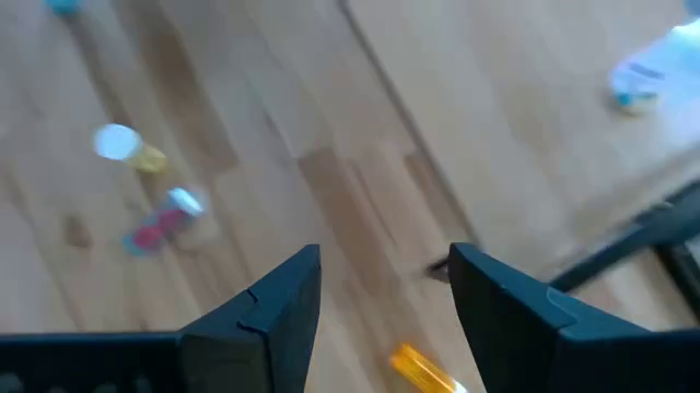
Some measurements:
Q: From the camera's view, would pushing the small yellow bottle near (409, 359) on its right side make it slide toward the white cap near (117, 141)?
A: Yes.
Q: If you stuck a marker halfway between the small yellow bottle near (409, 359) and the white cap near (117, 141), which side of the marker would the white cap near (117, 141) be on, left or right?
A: Left.
